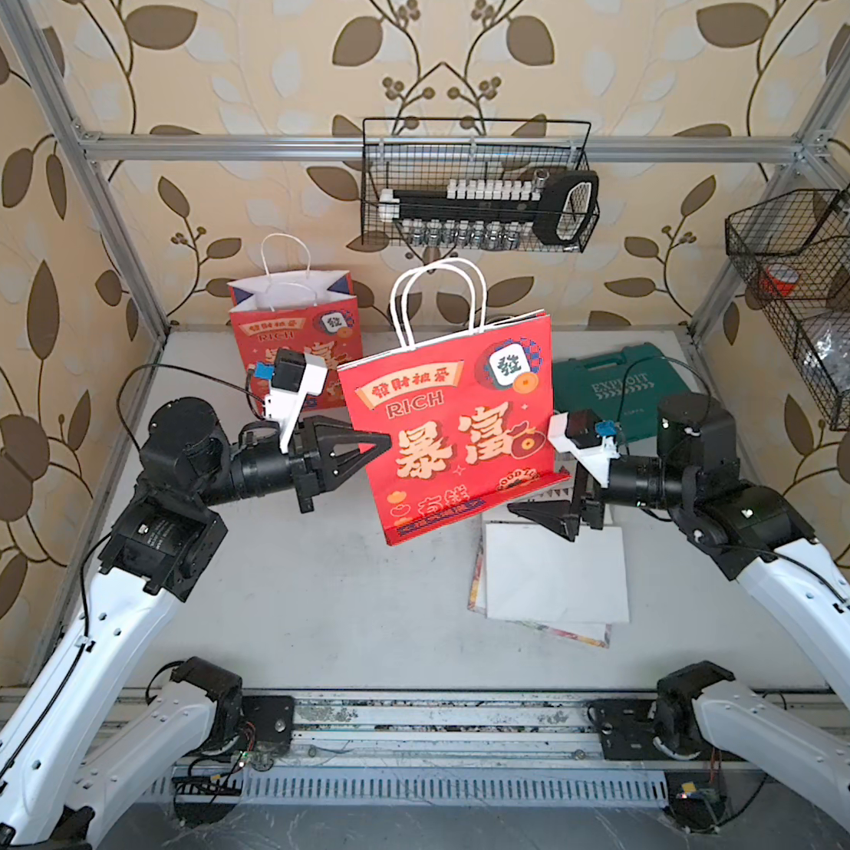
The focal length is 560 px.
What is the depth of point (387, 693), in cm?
78.9
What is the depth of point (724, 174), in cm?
98.5
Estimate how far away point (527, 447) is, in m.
0.62
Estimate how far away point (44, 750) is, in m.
0.40
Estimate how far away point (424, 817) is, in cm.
69.5
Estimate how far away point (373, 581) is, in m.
0.89
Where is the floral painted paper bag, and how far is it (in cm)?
(596, 634), 83.0 cm
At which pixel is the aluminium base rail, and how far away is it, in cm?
(571, 747), 74.6 cm
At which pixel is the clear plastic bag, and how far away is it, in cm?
(841, 357), 71.3 cm
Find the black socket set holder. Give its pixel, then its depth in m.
(562, 208), 0.853 m
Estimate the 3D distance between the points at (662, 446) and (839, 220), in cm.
54.6
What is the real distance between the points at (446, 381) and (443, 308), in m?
0.70
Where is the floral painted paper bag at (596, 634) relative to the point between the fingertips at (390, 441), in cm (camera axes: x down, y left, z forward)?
30.8, -30.1, 25.3
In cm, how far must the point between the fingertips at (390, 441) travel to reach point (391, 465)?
2.9
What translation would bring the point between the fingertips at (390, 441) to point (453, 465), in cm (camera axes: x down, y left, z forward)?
3.0, -6.9, 3.8
